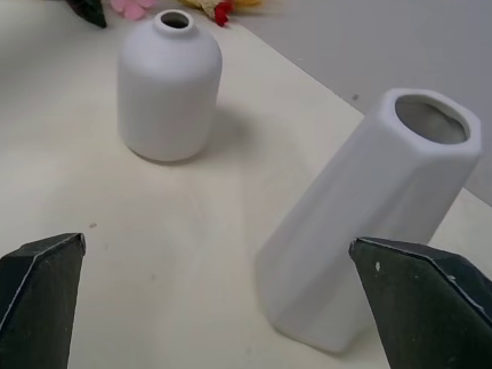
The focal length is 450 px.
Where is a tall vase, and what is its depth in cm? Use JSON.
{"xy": [392, 181], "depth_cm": 18.6}
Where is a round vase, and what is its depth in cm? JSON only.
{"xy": [169, 62], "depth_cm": 28.5}
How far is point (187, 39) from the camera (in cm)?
28.5
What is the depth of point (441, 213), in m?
0.20
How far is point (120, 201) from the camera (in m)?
0.32
